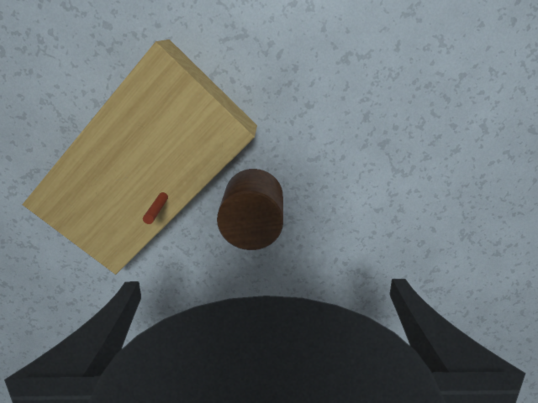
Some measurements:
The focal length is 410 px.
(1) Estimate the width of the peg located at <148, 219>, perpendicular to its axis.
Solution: 0.4 cm
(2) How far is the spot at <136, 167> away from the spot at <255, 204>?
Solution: 5.4 cm
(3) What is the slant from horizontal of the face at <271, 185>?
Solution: 90°
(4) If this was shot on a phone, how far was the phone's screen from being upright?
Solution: 66°
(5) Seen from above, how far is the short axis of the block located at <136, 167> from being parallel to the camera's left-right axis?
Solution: 41°
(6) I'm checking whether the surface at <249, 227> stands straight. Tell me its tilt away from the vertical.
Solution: 90°
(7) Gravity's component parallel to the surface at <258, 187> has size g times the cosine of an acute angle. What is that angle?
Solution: 1°
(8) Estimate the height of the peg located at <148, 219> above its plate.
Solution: 2.3 cm
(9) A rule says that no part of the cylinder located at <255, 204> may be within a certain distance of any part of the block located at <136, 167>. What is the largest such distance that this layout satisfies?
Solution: 0.9 cm
